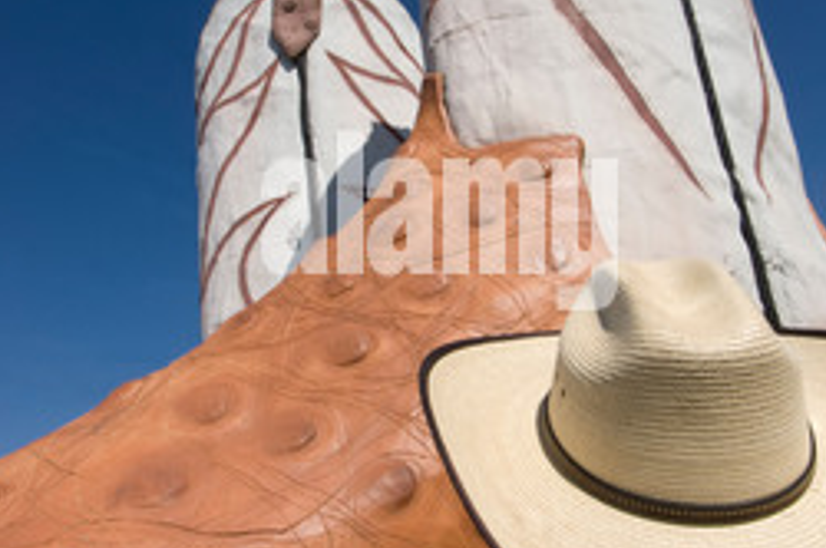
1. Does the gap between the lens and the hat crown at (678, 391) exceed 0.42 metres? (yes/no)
Yes
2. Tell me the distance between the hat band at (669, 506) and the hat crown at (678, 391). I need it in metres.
Approx. 0.083 metres
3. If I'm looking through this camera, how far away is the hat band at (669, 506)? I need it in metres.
Approx. 0.660 metres
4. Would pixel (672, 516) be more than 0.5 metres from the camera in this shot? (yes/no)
Yes
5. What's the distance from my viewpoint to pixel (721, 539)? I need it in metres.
Approx. 0.655 metres
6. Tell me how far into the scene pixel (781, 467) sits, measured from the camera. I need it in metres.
Approx. 0.667 metres
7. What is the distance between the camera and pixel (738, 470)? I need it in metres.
Approx. 0.657 metres
